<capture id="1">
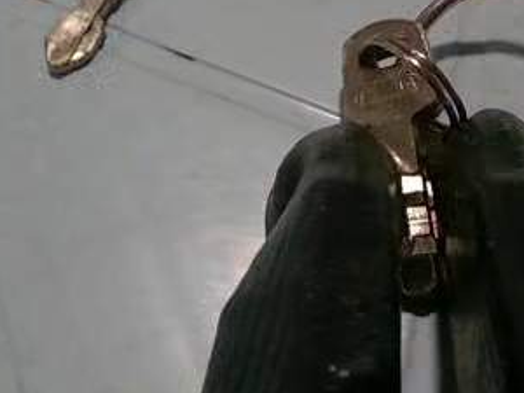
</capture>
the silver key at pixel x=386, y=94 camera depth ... 100 mm
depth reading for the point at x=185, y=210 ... 110 mm
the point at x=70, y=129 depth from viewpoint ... 117 mm
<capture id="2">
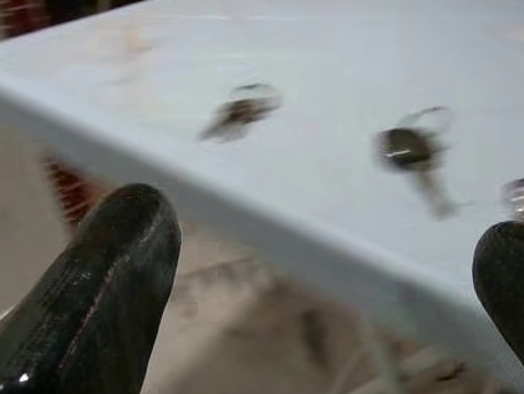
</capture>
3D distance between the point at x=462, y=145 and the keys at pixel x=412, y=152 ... 43 mm
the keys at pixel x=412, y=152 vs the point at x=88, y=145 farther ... The point at x=88, y=145
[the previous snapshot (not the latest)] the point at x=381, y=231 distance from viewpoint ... 72 mm
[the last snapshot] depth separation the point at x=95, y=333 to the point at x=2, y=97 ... 356 mm
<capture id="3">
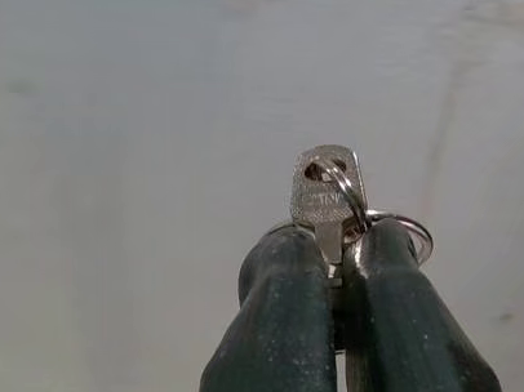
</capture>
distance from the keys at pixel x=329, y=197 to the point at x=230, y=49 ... 490 mm
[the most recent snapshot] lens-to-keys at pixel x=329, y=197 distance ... 96 mm
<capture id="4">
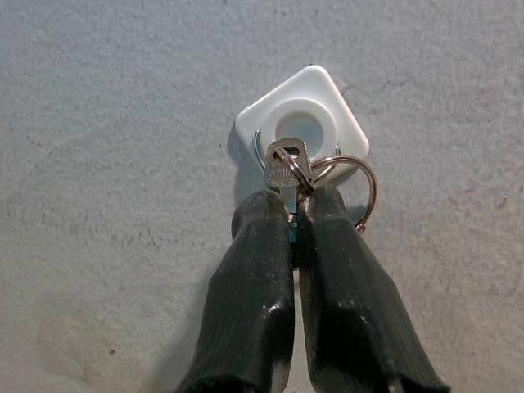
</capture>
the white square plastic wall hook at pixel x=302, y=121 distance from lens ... 122 mm
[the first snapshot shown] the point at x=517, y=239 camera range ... 67 mm
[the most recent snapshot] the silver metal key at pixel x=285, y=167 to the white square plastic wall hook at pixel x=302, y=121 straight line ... 21 mm
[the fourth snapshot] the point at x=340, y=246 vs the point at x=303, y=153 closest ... The point at x=340, y=246
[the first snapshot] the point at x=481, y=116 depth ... 96 mm
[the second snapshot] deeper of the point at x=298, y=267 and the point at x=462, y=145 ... The point at x=462, y=145
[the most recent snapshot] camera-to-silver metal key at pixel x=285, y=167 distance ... 113 mm
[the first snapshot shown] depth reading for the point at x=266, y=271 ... 69 mm
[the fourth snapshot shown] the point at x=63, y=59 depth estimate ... 147 mm
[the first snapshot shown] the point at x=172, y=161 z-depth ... 114 mm
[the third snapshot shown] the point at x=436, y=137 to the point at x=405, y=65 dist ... 84 mm
